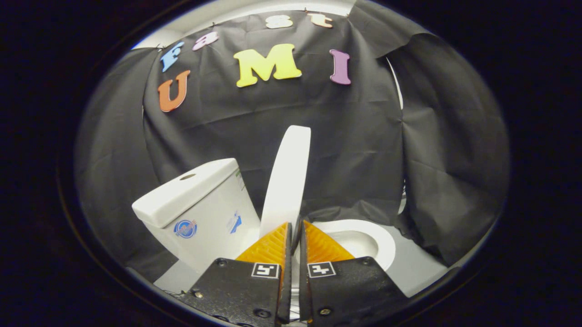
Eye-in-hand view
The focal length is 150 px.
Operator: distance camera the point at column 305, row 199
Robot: Depth: 1.104 meters.
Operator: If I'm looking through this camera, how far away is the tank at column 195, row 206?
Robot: That's 0.233 meters.
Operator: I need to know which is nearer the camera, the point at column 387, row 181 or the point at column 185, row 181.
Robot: The point at column 185, row 181 is closest.
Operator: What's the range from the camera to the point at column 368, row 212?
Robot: The camera is 1.041 meters from the point at column 368, row 212.
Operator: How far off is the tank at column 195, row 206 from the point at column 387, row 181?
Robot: ~1.132 meters
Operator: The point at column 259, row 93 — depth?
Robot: Close to 0.773 meters.
